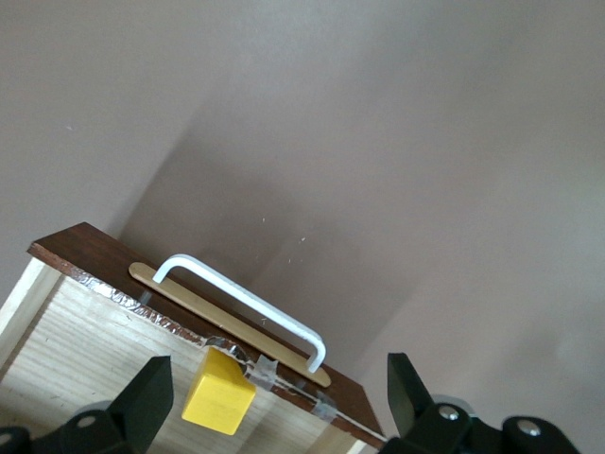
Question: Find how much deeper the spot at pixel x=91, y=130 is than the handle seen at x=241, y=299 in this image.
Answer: 8.9 centimeters

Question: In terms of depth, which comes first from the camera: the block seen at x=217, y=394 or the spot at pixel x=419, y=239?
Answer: the block seen at x=217, y=394

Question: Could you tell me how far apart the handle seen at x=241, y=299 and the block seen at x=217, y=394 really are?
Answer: 8.2 centimeters

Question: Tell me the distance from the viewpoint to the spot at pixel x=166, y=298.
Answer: 29.5 centimeters

